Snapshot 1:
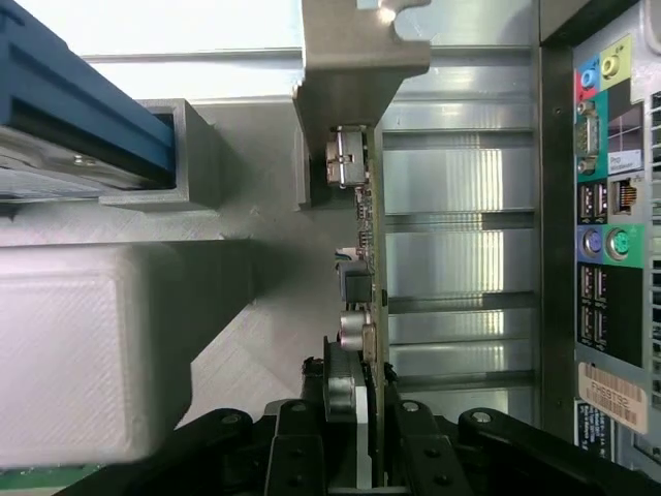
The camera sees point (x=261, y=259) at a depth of 191mm.
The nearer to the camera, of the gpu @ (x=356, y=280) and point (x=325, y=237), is the gpu @ (x=356, y=280).
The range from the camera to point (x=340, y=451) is 107mm.
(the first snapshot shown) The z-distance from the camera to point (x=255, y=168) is 189mm.
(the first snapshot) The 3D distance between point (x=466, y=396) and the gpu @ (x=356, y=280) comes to 120mm.
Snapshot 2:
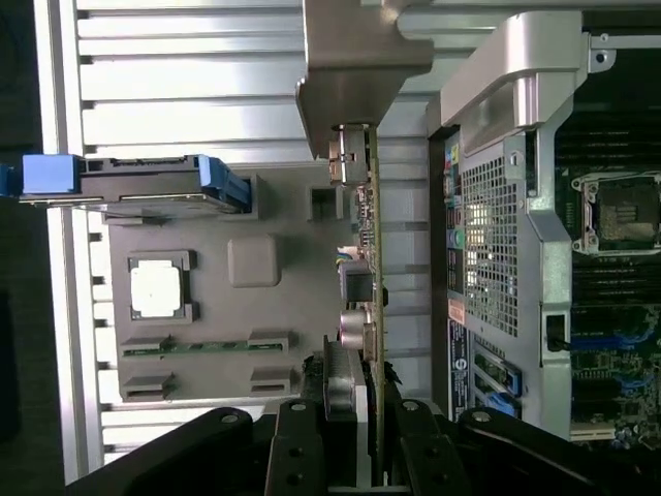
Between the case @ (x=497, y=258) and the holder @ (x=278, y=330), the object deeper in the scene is the holder.
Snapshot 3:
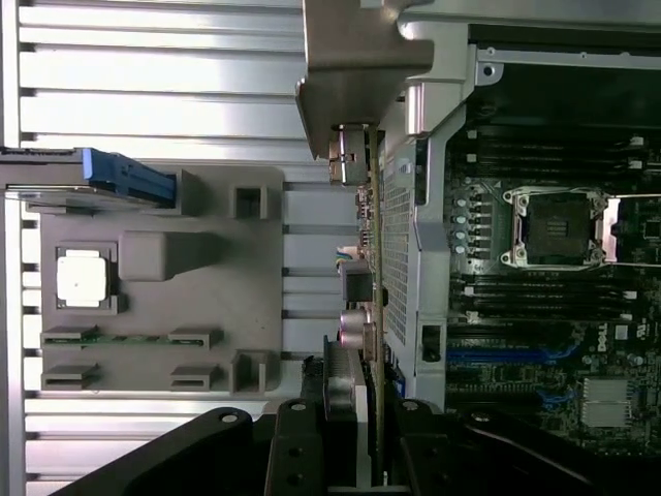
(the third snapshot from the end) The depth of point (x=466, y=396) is 203mm.
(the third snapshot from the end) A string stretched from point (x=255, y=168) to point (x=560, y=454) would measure 156mm.
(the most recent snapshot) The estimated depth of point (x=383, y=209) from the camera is 329mm.
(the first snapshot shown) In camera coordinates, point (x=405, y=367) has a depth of 203mm.
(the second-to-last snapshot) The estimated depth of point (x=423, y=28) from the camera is 372mm.
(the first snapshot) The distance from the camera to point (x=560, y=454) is 87mm.
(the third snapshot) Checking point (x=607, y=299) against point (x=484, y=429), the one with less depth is point (x=484, y=429).
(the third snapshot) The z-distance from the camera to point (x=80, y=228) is 366mm.
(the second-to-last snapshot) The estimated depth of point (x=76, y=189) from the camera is 216mm.
